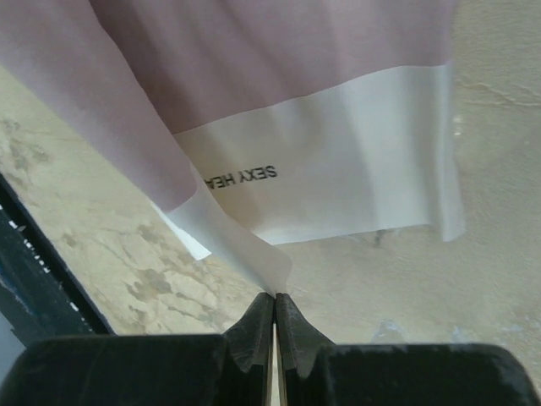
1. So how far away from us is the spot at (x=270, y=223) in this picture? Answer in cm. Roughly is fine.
About 20 centimeters.
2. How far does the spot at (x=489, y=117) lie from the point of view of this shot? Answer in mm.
Around 142 millimeters.
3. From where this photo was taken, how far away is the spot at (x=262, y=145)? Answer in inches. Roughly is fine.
Looks like 7 inches.
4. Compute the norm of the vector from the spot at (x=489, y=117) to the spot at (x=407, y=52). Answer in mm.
42 millimeters or so.
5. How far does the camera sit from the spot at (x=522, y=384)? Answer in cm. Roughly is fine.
About 3 centimeters from the camera.
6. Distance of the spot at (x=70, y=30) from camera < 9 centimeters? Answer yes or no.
no
